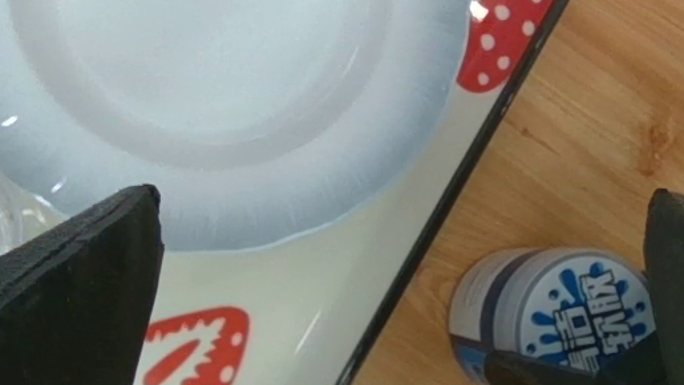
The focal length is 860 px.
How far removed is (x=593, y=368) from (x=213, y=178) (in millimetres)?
154

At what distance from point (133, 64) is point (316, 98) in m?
0.074

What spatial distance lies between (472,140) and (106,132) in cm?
15.3

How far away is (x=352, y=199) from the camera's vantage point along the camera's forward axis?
0.333 meters

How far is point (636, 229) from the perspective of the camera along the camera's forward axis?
1.335ft

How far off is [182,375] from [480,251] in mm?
137

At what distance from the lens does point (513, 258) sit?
35.1 centimetres

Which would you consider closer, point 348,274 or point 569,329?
point 569,329

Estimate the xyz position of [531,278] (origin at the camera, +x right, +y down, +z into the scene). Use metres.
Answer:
(0.070, 0.031, 0.315)

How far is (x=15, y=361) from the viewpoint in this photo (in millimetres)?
98

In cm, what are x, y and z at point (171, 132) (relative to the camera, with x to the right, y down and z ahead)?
(-6.7, -2.5, 34.7)

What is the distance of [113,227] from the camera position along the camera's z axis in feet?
0.417

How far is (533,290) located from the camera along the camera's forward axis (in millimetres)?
311

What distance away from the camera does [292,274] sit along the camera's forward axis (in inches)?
14.42

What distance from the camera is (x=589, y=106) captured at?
40.5cm

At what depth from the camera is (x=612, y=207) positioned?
405 millimetres

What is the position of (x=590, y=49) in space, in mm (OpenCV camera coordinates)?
(121, -70, 408)

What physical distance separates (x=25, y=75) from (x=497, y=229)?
8.17 inches

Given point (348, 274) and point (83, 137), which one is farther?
point (348, 274)

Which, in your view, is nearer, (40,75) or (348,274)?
(40,75)

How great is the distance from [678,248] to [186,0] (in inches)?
10.53
